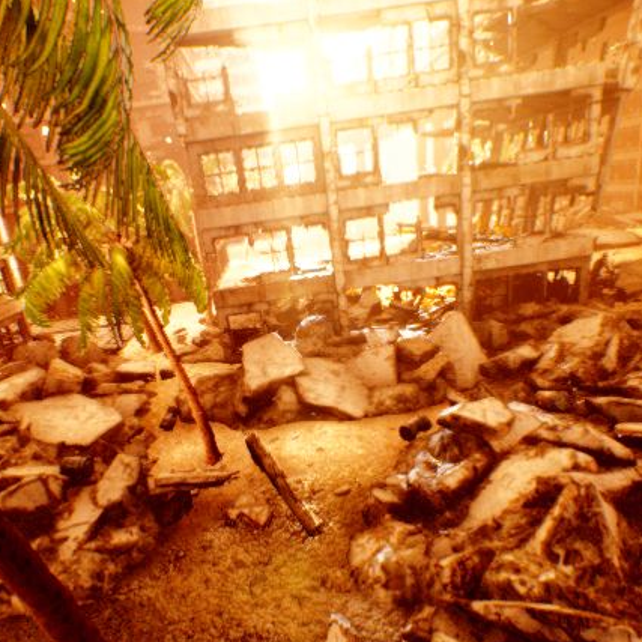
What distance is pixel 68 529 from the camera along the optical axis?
445 inches

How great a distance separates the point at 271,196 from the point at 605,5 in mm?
14280

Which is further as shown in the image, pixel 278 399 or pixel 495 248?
pixel 495 248

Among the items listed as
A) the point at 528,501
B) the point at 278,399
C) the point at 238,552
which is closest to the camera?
the point at 528,501

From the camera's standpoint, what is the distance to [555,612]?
6468mm

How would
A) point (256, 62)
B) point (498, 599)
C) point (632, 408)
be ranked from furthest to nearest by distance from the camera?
1. point (256, 62)
2. point (632, 408)
3. point (498, 599)

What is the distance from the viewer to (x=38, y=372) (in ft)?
61.1

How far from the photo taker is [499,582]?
759cm

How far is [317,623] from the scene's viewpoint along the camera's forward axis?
337 inches

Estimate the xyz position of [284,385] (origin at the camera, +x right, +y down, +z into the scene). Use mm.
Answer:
(-1305, 2310, 16615)

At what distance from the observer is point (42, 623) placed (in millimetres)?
4194

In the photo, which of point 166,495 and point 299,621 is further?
point 166,495

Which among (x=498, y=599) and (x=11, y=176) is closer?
(x=498, y=599)

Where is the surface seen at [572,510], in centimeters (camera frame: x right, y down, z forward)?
(430, 330, 836)

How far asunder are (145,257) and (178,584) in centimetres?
806

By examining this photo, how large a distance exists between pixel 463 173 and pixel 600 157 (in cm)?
577

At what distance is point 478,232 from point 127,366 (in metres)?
20.3

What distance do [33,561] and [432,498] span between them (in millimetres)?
8371

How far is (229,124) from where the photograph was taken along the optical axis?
17280mm

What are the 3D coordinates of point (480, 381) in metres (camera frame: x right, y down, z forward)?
(5.01, 1.98, 15.57)

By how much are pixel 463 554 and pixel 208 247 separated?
14052 millimetres

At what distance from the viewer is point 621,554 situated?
26.1 ft

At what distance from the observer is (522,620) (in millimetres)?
6814
